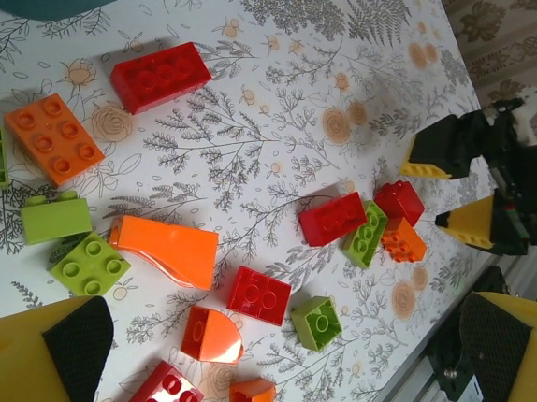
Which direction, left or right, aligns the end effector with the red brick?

left

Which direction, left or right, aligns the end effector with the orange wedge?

left

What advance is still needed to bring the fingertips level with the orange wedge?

115 millimeters

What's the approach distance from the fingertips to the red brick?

192 millimeters

